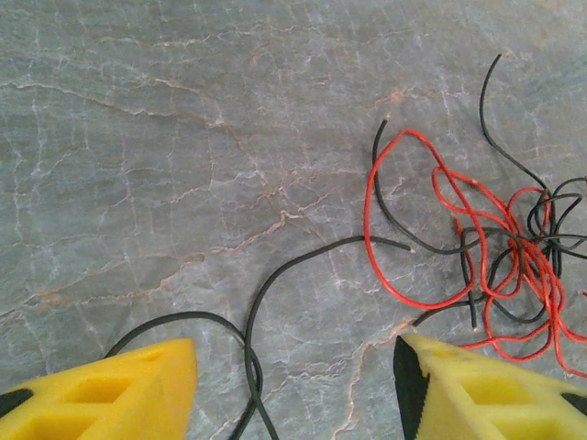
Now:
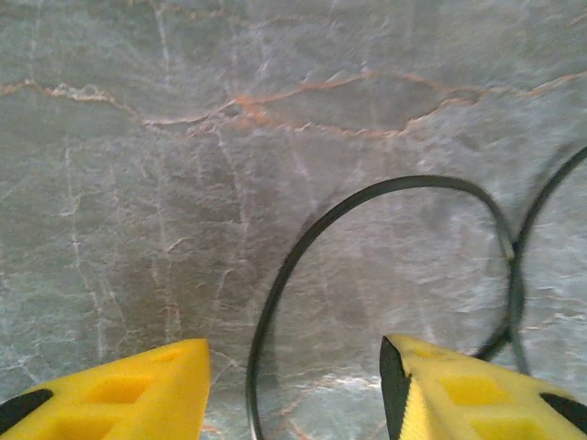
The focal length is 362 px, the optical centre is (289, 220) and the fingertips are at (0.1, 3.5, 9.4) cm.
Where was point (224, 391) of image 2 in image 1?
out of view
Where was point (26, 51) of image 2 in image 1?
out of view
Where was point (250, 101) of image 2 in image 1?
[47, 292]
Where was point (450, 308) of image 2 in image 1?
[215, 392]
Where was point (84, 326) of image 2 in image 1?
out of view
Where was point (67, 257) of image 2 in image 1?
out of view
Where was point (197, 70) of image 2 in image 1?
[4, 281]
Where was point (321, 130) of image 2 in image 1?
[101, 299]
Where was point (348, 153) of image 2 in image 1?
[123, 310]
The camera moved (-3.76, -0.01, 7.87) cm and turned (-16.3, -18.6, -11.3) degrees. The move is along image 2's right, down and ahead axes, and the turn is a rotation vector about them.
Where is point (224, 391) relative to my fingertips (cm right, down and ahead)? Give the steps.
In image 1: out of view, so can't triangulate
Depth ≈ 10.3 cm
Right of the camera = (x - centre x) * depth / focal length = (224 - 289) * 10.3 / 362 = -1.8 cm
Down from the camera = (y - centre y) * depth / focal length = (391 - 220) * 10.3 / 362 = 4.9 cm
From the fingertips = (right, down, depth) - fingertips = (-1.8, 4.9, 10.3) - (0.1, 3.5, 9.4) = (-1.9, 1.4, 0.9) cm
Would the fingertips close on that exact spot? maybe
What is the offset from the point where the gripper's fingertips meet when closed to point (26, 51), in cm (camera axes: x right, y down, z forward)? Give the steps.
In image 1: out of view, so can't triangulate
Depth ≈ 8.7 cm
Right of the camera = (x - centre x) * depth / focal length = (26 - 289) * 8.7 / 362 = -6.3 cm
Down from the camera = (y - centre y) * depth / focal length = (51 - 220) * 8.7 / 362 = -4.1 cm
From the fingertips = (right, down, depth) - fingertips = (-6.3, -4.1, 8.7) - (0.1, 3.5, 9.4) = (-6.4, -7.6, -0.7) cm
Would the fingertips close on that exact spot? no
